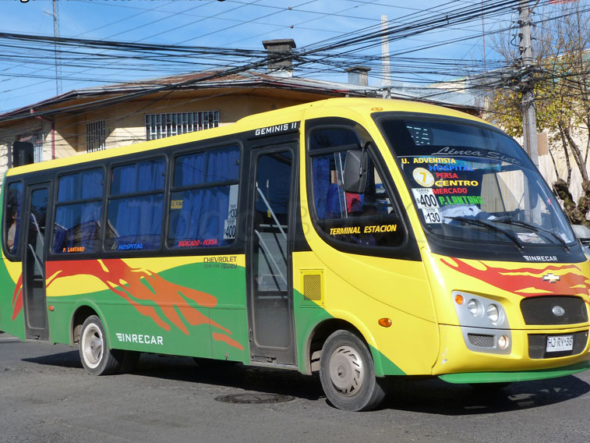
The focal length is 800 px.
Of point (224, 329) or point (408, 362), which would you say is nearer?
point (408, 362)

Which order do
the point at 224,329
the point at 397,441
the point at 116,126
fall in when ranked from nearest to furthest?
the point at 397,441 → the point at 224,329 → the point at 116,126

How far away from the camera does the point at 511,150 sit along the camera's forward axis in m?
8.27

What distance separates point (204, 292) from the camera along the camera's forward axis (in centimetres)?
921

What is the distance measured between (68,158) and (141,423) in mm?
5755

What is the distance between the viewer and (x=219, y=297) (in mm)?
8995

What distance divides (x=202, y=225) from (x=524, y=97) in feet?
41.9

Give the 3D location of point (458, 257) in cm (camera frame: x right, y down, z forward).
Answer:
(141, 31, 689)

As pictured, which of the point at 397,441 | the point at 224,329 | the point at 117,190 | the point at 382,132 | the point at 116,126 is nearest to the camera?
the point at 397,441

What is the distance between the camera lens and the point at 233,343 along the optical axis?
347 inches

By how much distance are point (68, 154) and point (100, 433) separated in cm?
2125

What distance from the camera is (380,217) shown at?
7.36 metres

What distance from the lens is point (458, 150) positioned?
25.3 ft

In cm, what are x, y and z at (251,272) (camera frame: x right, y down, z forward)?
(-47, 55, 857)

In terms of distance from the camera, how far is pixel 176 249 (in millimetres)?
9683

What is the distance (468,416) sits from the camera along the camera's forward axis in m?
7.20

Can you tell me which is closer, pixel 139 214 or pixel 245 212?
pixel 245 212

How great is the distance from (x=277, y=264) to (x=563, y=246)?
284 cm

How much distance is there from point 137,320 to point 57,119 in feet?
59.3

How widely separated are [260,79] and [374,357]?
17.2m

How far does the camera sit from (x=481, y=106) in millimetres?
33268

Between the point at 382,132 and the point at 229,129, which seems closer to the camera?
the point at 382,132

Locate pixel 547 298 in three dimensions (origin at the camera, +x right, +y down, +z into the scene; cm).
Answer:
(223, 68, 705)
